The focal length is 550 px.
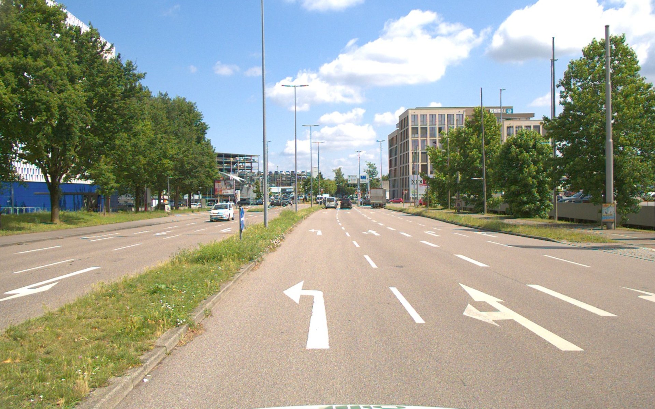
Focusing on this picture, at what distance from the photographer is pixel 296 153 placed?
53423 millimetres

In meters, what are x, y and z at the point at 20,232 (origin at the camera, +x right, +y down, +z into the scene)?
(-19.70, 1.86, 34.71)

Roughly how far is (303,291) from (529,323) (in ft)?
12.8

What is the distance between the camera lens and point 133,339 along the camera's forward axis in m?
5.70

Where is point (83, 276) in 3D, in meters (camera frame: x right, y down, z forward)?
(-5.35, 1.53, 11.80)

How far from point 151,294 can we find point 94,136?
39528mm

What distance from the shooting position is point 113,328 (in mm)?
6139

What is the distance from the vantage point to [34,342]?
5.63 metres

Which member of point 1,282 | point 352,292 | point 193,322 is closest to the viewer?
point 193,322

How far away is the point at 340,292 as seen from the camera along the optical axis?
31.3 ft

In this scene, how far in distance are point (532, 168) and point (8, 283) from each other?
122ft

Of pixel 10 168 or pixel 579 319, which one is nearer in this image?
pixel 579 319

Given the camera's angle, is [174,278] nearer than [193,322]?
No

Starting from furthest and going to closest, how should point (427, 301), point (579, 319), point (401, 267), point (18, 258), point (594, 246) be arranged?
point (594, 246) > point (18, 258) > point (401, 267) > point (427, 301) > point (579, 319)

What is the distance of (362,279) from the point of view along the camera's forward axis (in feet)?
36.8

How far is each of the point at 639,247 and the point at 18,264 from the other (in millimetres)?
19992

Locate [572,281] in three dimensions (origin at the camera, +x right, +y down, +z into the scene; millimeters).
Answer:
(5007, 1591, 11526)

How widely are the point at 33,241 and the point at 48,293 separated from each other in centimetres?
2035

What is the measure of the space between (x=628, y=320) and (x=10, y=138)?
104 ft

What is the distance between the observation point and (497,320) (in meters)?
7.49

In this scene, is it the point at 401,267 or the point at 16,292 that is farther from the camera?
the point at 401,267

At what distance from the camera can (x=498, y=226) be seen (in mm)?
31762

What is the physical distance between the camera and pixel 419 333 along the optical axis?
6688 mm
